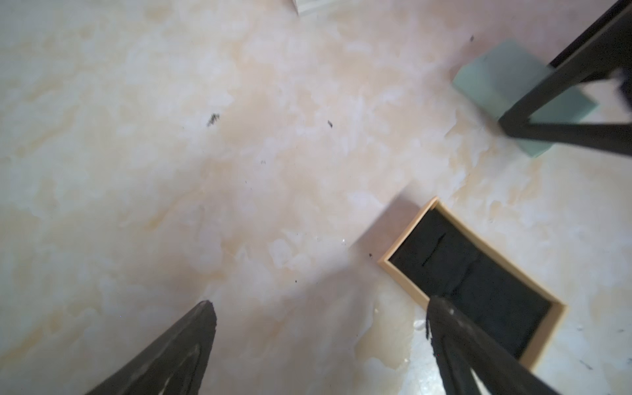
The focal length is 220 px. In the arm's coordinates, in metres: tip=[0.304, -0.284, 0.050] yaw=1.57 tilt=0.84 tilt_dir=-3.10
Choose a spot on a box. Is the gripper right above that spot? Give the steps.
Box: pixel (485, 273)
Spot straight below the gripper: (322, 303)
Error right in the image ≈ 0.091 m
Error up in the image ≈ 0.015 m
Image right, in the arm's axes = (cos(yaw), sin(yaw)) = (cos(1.57), sin(1.57)) = (0.001, 1.000)
Image up, in the arm's axes = (-sin(yaw), cos(yaw)) = (-1.000, 0.001)
Move = error right · image right + error up · image up = 0.091 · (0.001, 1.000) + 0.015 · (-1.000, 0.001) = (-0.015, 0.091) m
Goal = tip + move = (0.304, -0.284) + (-0.015, 0.091) = (0.289, -0.193) m
Length of the move = √((-0.015)² + 0.091²) = 0.092 m
Lined up (within 0.02 m)? 0.092 ≥ 0.02, so no
